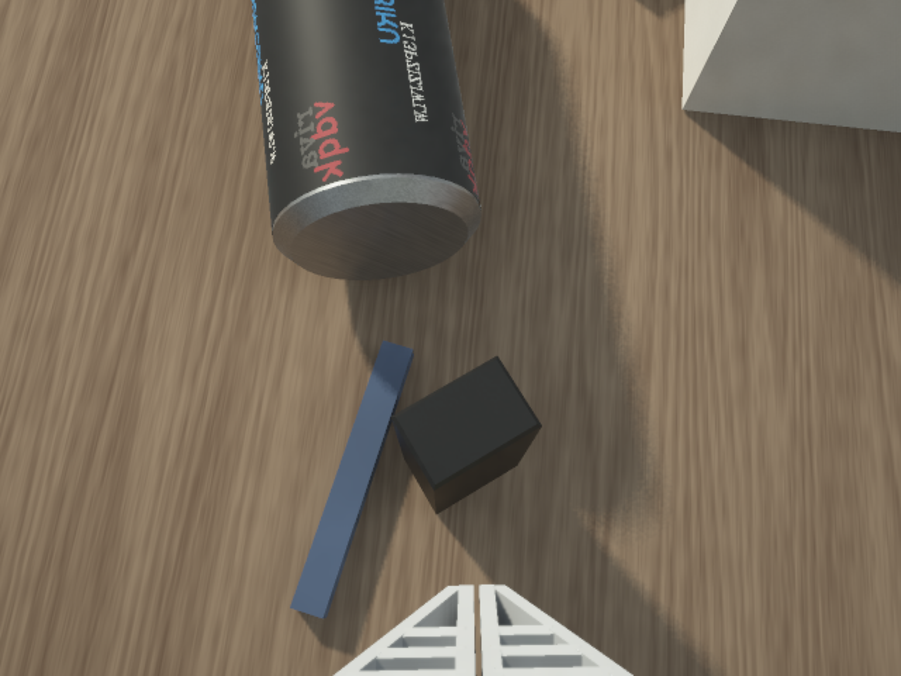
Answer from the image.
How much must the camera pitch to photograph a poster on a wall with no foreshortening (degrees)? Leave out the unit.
72

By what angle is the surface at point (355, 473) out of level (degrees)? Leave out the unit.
0

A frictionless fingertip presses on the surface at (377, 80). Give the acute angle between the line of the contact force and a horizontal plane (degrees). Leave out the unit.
80

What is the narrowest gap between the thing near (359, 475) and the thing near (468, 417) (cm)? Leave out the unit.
0.6

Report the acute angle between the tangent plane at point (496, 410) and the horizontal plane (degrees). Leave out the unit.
0

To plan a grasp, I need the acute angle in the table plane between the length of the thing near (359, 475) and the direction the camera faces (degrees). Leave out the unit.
15

